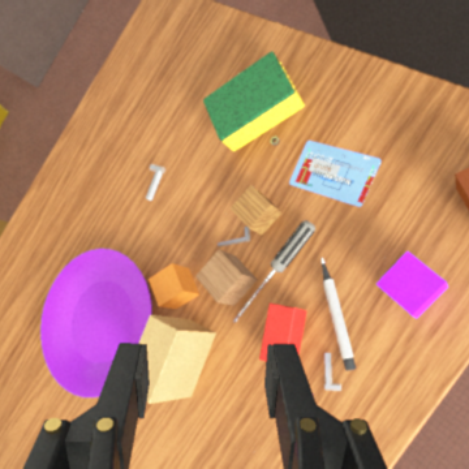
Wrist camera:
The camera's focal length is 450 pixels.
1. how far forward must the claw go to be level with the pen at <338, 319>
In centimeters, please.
22.3 centimeters
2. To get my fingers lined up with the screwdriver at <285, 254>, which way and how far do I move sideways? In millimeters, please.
right: 80 millimeters
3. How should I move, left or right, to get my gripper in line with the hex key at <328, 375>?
right
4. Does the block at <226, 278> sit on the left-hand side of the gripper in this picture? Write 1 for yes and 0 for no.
0
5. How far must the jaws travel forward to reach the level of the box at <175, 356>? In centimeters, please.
22.0 centimeters
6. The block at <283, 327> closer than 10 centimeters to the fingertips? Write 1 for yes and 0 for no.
0
